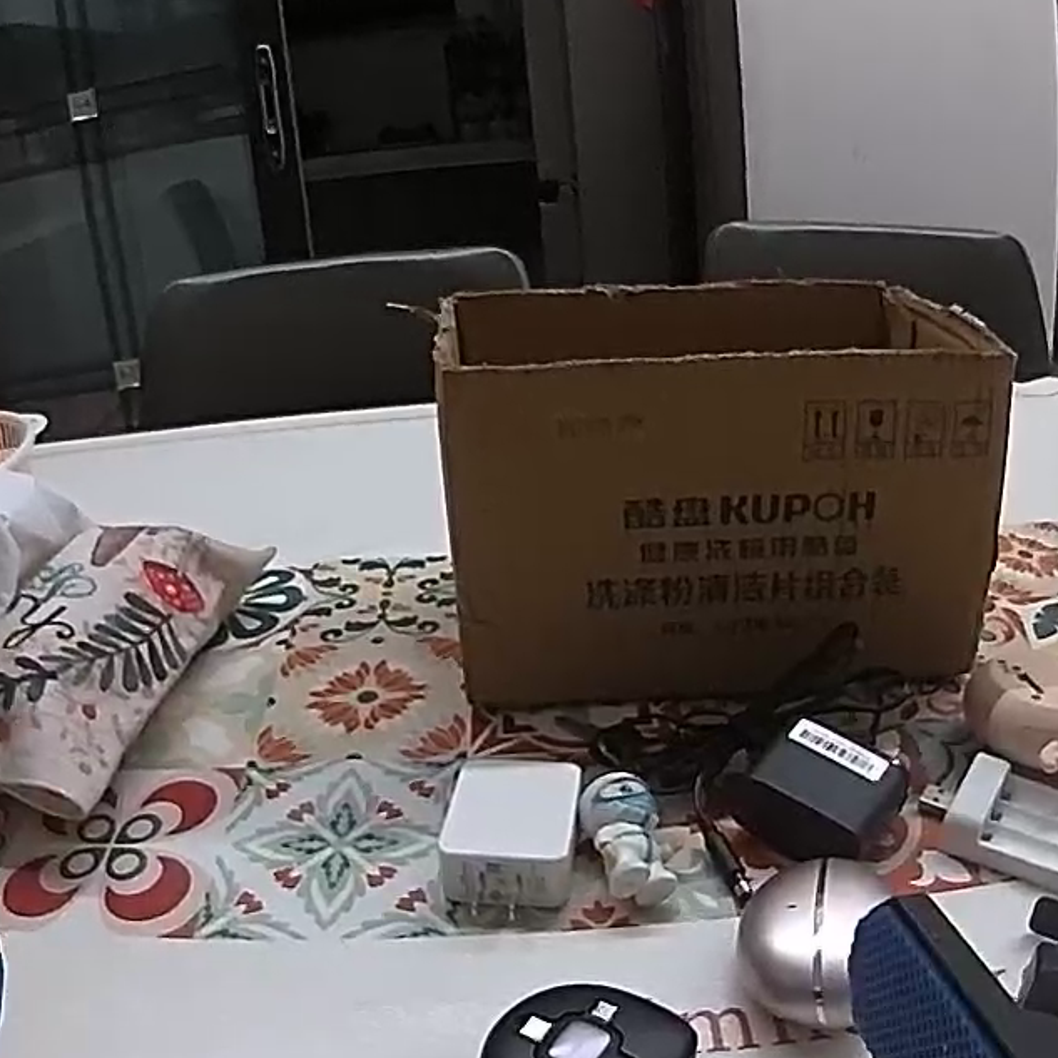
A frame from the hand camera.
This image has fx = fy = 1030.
- If the image is read out row by row starting from the top, is the fabric tissue pouch reached after the white battery charger? Answer in JSON.
- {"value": "no"}
- If I poke the white battery charger on its right side, will it slide toward the centre of the photo? Answer in JSON.
- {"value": "yes"}
- Which side of the fabric tissue pouch, left or right as the camera sees it, would you poke so that it slides closer to the white battery charger? Answer in JSON.
- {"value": "left"}
- Which way in the image should the beige cartoon gadget be dragged so it ends up nearer the fabric tissue pouch, left or right? Answer in JSON.
- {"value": "left"}
- If we want the white charger cube at [508, 826] and the black power adapter less likely to touch, which way should the white charger cube at [508, 826] be nudged sideways in the picture, right or left? Answer in JSON.
- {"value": "left"}
- From the viewpoint of someone facing the lens, which side is the black power adapter on when compared to the beige cartoon gadget, right or left? Answer in JSON.
- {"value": "right"}
